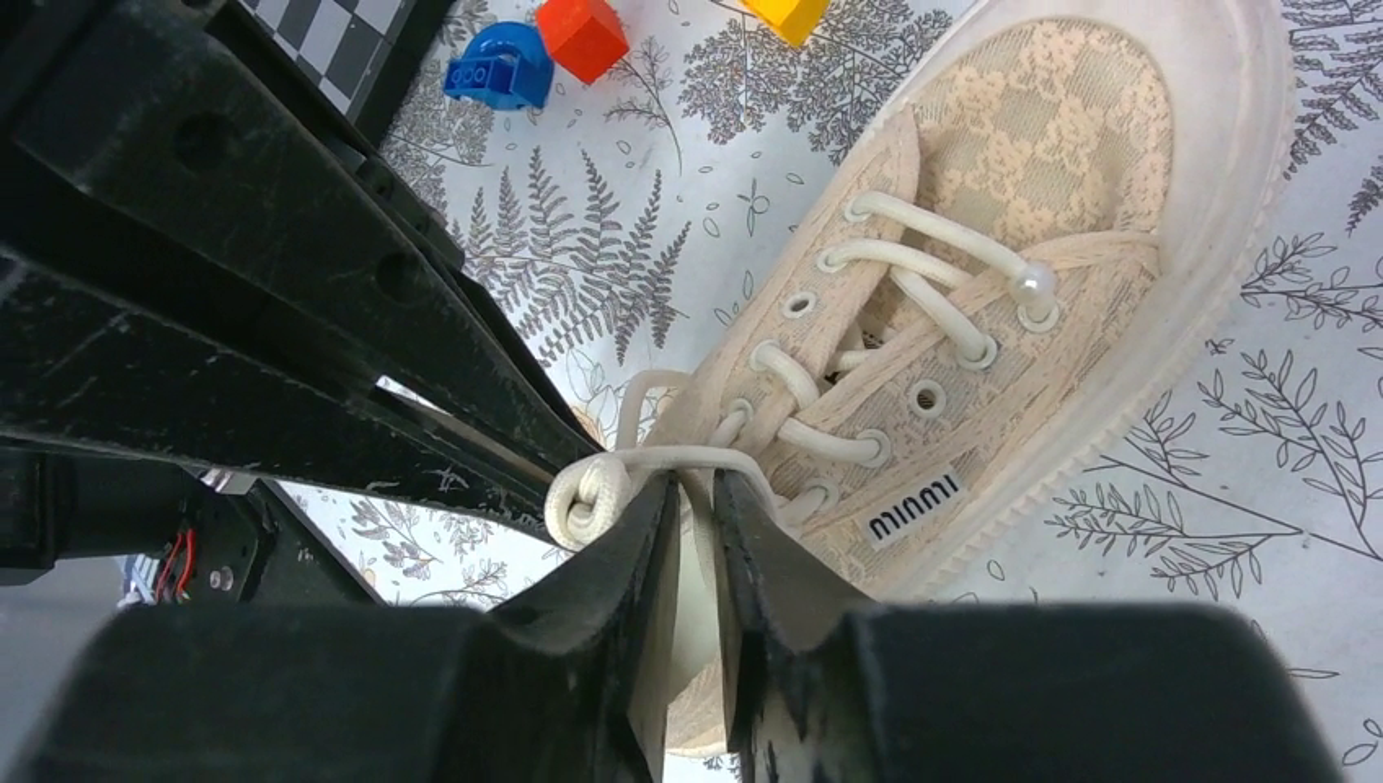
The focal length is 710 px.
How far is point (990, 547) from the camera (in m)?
0.201
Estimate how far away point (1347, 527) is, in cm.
16.3
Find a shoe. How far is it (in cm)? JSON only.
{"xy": [995, 294], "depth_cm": 15.6}
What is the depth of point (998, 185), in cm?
18.0
